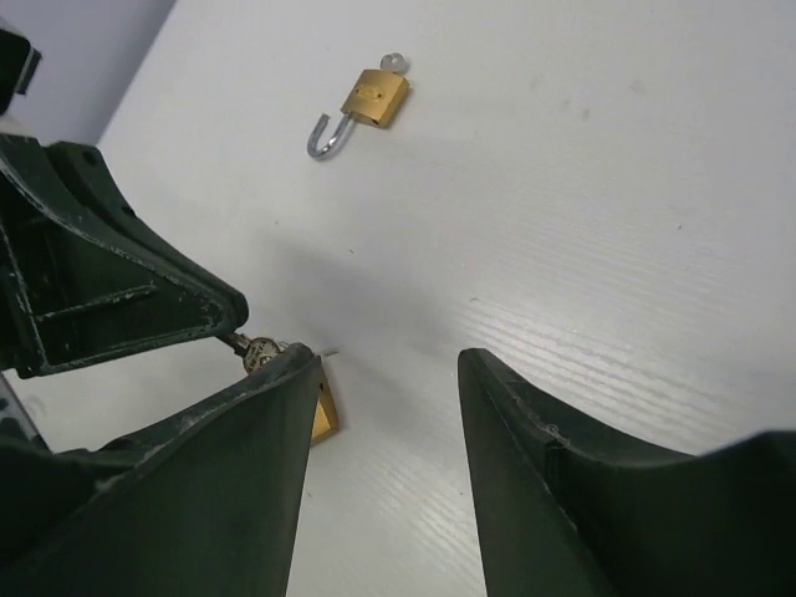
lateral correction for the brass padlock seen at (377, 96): left
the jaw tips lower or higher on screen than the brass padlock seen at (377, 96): lower
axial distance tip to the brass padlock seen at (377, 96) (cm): 27.9
